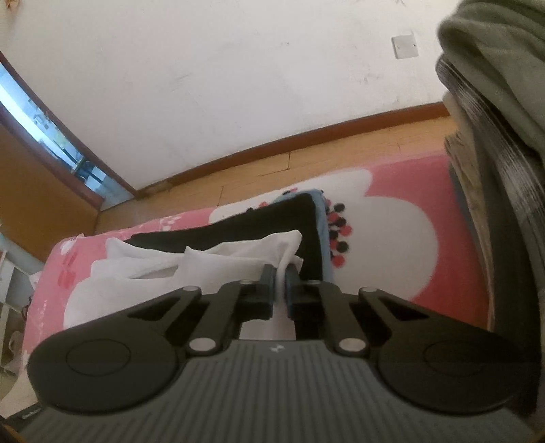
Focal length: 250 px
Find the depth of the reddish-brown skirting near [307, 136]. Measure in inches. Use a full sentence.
Measured from the camera, the reddish-brown skirting near [307, 136] is 38.4in away.
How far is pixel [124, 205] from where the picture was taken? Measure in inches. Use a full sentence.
In this image, the depth of pixel [124, 205] is roughly 63.1in.
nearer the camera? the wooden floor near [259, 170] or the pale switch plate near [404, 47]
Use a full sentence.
Measured from the camera, the closer of the wooden floor near [259, 170] and the pale switch plate near [404, 47] is the pale switch plate.
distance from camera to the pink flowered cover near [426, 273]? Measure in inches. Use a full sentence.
From the look of it, the pink flowered cover near [426, 273] is 5.9in from the camera.
